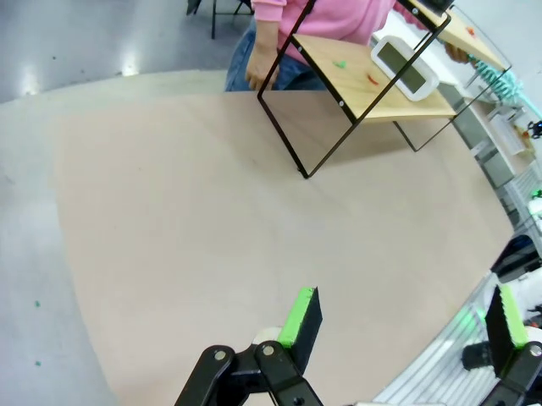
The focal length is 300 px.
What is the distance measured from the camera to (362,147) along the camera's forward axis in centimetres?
78.6

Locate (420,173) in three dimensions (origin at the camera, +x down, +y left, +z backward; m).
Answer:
(-0.130, -0.415, -0.814)

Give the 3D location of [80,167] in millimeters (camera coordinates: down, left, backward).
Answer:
(-76, 289, -380)

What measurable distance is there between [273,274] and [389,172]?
0.477 m

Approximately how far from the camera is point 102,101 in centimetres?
130.2

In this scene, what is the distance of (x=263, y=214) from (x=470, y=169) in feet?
2.622

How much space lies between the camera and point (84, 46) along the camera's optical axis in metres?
1.444

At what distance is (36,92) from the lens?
3.816ft

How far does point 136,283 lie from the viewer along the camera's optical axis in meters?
0.353

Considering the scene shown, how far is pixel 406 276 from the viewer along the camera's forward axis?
0.633 metres

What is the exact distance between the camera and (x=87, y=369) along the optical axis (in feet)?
2.858

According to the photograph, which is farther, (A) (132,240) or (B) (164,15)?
(B) (164,15)

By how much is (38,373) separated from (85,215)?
92.4cm

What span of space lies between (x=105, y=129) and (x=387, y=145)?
2.371 feet

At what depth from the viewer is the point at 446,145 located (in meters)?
0.906

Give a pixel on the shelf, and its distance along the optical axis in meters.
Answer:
[365,84], 0.446 meters

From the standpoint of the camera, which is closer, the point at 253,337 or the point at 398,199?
the point at 253,337

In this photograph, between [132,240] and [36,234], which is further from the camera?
[36,234]
